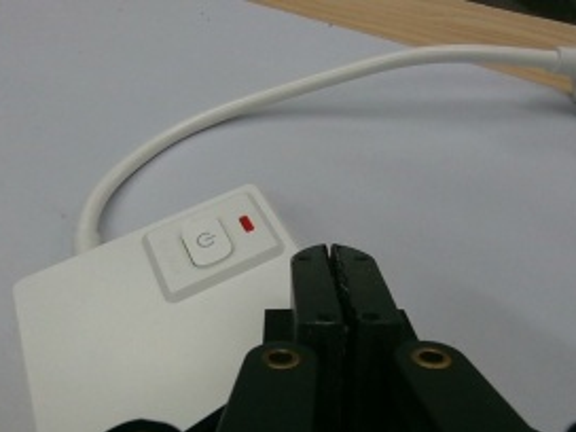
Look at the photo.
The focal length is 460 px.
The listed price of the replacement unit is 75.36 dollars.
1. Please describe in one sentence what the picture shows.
A black gripper with closed jaws is positioned over a white device with a power button, a red indicator and a white cable, resting on a pale surface.
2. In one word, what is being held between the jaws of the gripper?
Nothing
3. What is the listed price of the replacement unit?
The listed price of the replacement unit is 75.36 dollars.
4. Tell me the distance between the camera and the red indicator @ (246, 223). I need it in cm. Round it.
approx. 15 cm
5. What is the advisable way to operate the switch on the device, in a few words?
Press it gently with closed fingertips.
